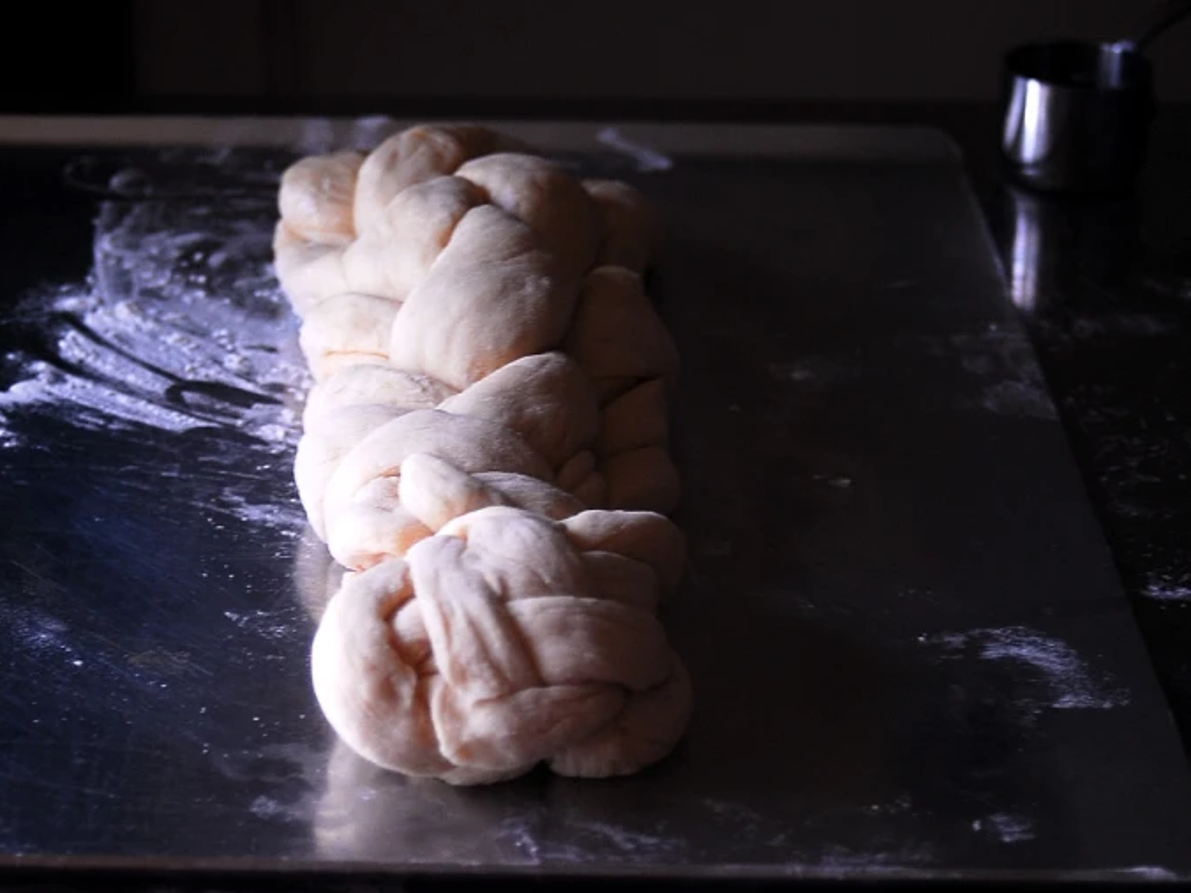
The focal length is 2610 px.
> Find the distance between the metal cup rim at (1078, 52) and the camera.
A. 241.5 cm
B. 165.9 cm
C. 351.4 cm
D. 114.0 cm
D.
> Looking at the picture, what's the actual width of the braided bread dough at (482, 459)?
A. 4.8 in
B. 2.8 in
A.
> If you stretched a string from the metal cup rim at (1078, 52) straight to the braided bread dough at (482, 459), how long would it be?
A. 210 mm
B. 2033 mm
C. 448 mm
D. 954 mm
C.
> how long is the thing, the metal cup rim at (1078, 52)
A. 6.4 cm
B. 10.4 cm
A.
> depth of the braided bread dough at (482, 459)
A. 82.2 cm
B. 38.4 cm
A.
